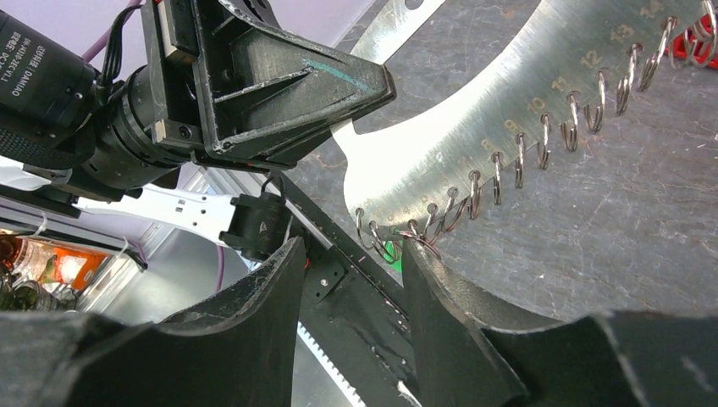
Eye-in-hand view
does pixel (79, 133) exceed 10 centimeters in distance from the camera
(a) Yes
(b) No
(a) Yes
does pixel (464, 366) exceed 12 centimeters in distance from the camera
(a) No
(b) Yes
(a) No
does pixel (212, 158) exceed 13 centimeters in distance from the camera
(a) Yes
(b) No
(a) Yes
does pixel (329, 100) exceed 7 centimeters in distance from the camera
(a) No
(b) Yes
(b) Yes
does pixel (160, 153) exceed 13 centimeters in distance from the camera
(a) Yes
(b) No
(a) Yes
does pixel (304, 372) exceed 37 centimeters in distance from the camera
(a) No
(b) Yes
(b) Yes
